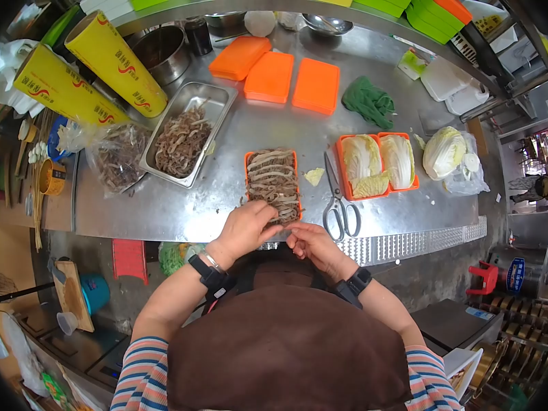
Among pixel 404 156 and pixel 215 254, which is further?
pixel 404 156

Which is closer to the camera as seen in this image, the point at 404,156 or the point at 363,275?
the point at 363,275

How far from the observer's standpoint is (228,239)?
38.2 cm

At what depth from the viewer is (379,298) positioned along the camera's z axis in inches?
12.46

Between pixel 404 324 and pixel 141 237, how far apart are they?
0.626 m

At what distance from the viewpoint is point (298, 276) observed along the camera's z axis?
0.406 m

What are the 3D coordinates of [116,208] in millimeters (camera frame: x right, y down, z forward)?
(-428, 10, 456)

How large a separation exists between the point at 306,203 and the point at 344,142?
0.177 meters

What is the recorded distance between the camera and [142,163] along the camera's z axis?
1.386 ft

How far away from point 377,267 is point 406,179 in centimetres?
107.0

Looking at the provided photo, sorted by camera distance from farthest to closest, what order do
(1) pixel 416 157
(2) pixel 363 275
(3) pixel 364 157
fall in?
(1) pixel 416 157, (3) pixel 364 157, (2) pixel 363 275

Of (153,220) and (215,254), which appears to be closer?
(215,254)

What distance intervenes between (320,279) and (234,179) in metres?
0.298

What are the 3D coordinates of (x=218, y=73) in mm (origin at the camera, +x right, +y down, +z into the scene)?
(-146, -346, 463)

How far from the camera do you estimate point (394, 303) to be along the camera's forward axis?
30.8 centimetres

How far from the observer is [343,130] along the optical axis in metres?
0.525

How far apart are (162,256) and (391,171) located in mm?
1007

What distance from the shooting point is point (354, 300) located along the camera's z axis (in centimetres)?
32.6

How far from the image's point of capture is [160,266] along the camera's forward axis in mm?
911

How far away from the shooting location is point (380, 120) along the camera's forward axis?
0.505 meters

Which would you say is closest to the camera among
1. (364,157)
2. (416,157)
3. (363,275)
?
(363,275)

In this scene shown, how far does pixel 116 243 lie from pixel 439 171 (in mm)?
1462

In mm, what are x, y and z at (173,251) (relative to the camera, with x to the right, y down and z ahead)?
(-544, 252, 1039)
